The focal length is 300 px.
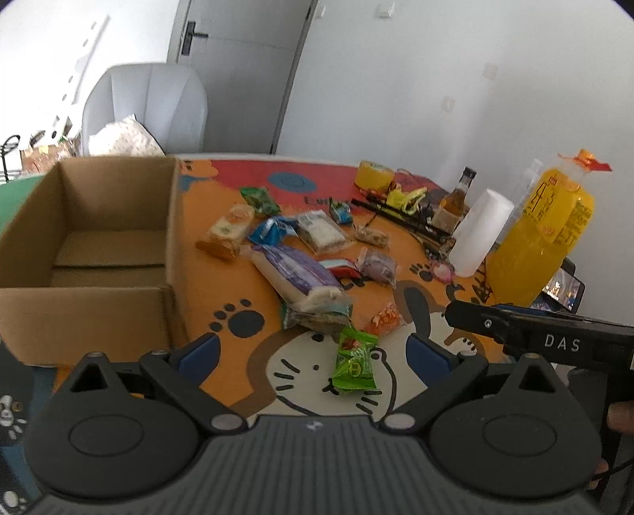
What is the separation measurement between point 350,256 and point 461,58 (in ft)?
2.836

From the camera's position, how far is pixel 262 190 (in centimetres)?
41.4

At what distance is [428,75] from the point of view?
847 millimetres

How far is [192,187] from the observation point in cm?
44.3

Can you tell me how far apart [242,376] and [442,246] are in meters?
0.398

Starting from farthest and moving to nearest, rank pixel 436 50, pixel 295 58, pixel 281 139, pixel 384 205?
pixel 281 139 > pixel 295 58 > pixel 436 50 > pixel 384 205

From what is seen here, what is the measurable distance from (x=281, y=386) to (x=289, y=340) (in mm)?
50

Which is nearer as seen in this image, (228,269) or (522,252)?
(228,269)

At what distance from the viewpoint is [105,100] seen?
2.329 feet

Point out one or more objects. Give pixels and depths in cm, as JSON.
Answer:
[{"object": "open cardboard box", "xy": [95, 253], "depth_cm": 26.6}, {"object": "long purple packet", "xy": [294, 273], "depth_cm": 27.4}, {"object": "white paper roll", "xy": [482, 233], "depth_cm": 40.2}, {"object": "blue packet", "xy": [272, 229], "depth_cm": 35.9}, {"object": "table mat", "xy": [246, 278], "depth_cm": 32.1}, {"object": "big orange jug", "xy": [543, 238], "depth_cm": 34.5}]

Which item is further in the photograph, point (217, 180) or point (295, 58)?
point (295, 58)

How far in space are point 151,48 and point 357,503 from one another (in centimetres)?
204.7

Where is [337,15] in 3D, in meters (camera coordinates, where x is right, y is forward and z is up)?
(0.142, 1.234, 1.437)

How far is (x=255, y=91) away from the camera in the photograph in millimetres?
1732

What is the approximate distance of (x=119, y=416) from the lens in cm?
5.2

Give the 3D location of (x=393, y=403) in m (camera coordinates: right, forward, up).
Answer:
(0.075, 0.246, -0.128)

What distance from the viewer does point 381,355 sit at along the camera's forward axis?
0.946 ft

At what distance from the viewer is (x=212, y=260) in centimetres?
32.8
